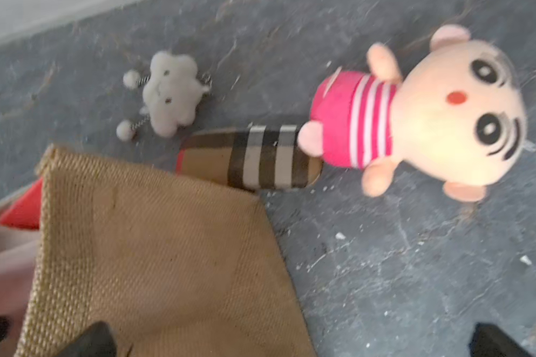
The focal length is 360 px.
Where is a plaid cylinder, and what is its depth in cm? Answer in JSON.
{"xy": [252, 157], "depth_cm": 36.2}
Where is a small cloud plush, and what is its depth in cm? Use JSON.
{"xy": [169, 94], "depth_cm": 40.4}
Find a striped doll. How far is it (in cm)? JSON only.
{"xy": [415, 116], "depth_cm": 28.8}
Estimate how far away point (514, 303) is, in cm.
30.9
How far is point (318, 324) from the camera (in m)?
0.342
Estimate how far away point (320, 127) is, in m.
0.326
